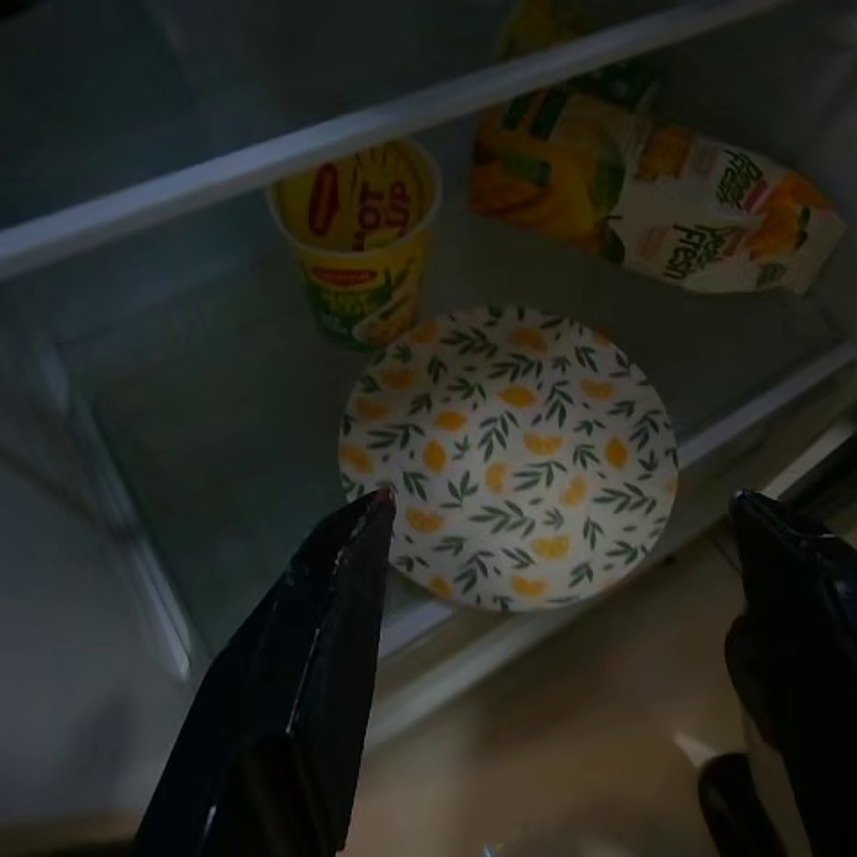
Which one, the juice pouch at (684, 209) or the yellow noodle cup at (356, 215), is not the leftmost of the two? The juice pouch
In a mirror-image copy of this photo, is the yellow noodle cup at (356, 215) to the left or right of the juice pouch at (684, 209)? Right
